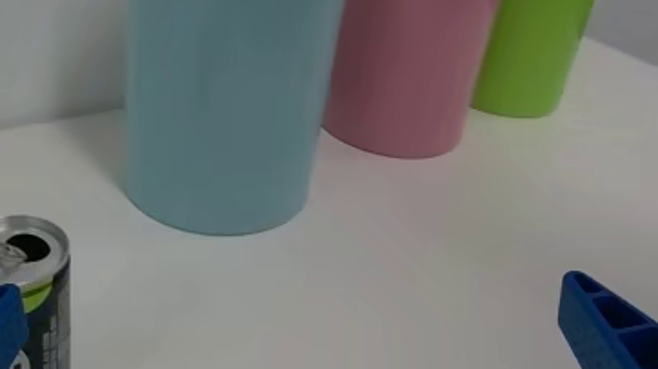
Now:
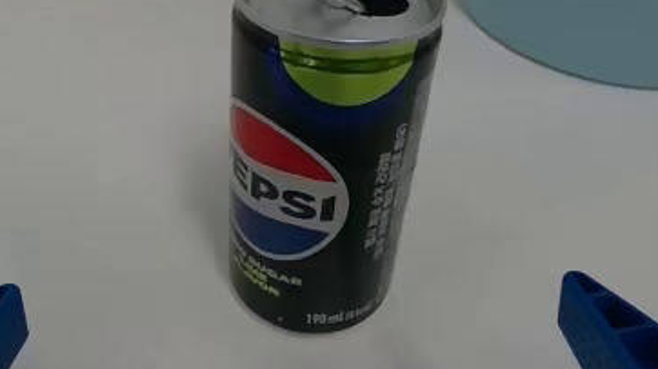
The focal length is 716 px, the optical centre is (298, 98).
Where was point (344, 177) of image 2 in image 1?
[25, 351]
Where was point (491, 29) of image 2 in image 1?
[141, 205]
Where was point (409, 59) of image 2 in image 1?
[50, 285]
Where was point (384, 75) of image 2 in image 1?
[38, 295]
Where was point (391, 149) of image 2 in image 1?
[49, 330]
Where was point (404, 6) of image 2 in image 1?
[47, 250]
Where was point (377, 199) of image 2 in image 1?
[46, 358]
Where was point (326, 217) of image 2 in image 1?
out of view
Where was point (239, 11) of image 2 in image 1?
out of view
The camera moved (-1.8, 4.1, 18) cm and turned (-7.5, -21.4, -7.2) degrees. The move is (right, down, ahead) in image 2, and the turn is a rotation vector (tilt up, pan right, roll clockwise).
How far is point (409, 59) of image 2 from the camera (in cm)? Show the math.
Same point in image 1: (50, 285)
Lens distortion: small
Without the rotation = (50, 285) rotated by (7.5, 21.4, 7.2) degrees = (315, 165)
Disparity in y = 165 - 59 = 106 px
Pixels from centre = 165 - 98 = 67 px
Depth = (focal length * move down - pixels from centre * move ahead) / disparity = (716 * 4.1 - 67 * 18) / 106 = (2935.6 - 1206) / 106 = 1729.6 / 106 = 16.3 cm
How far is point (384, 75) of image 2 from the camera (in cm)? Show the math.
Same point in image 1: (38, 295)
Lens distortion: small
Without the rotation = (38, 295) rotated by (7.5, 21.4, 7.2) degrees = (304, 172)
Disparity in y = 172 - 75 = 97 px
Pixels from centre = 172 - 98 = 74 px
Depth = (focal length * move down - pixels from centre * move ahead) / disparity = (716 * 4.1 - 74 * 18) / 97 = (2935.6 - 1332) / 97 = 1603.6 / 97 = 16.5 cm
